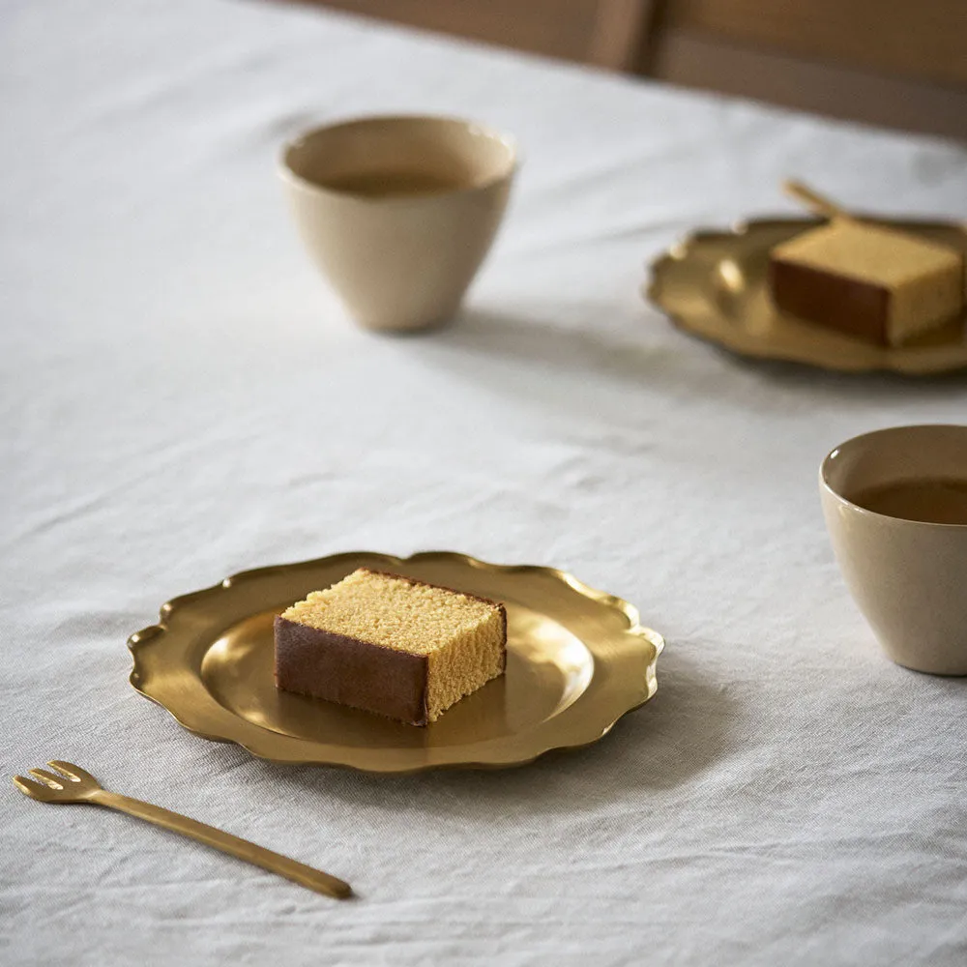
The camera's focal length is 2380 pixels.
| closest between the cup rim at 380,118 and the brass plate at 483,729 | brass plate |
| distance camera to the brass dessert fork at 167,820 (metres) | 0.687 |
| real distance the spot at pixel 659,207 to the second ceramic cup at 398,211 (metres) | 0.209 |
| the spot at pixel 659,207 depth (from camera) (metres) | 1.151 |
